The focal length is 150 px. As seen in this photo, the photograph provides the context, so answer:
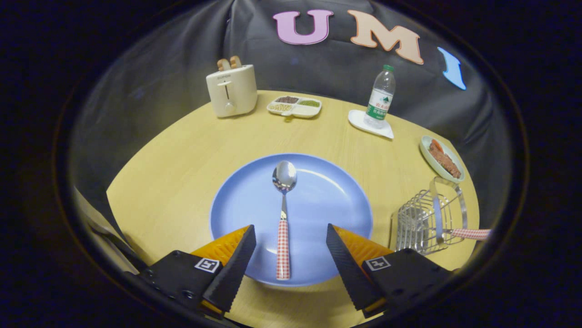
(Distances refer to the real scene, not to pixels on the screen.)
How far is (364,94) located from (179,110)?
965 mm

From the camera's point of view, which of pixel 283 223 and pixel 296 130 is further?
pixel 296 130

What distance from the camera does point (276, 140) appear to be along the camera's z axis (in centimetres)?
31.7

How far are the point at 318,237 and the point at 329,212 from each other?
44 mm

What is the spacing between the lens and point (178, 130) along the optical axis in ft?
1.200

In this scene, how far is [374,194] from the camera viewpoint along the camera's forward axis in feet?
0.741

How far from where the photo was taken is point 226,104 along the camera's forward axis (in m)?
0.359

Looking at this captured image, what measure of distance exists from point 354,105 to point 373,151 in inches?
12.51

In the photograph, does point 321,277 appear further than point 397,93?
No

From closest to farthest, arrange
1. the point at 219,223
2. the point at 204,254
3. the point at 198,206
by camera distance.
the point at 204,254 < the point at 219,223 < the point at 198,206

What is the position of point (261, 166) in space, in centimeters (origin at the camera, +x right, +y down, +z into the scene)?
(-5.2, -0.5, 23.3)

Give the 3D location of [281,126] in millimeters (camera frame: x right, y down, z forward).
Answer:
(-33, -125, 359)

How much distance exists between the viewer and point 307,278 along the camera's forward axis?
12.3 cm

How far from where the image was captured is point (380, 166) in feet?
0.888

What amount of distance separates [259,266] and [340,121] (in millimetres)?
423

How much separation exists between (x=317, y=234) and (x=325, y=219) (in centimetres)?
2.7

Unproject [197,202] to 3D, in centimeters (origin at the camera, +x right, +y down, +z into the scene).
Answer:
(-16.4, 6.3, 20.7)

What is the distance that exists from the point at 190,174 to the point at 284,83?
25.69 inches

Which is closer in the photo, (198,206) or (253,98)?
(198,206)

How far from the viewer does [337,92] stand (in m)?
0.582

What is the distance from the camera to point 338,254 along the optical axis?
9.9cm

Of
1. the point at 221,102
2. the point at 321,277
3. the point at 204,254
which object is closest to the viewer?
the point at 204,254

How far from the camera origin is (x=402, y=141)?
13.48 inches
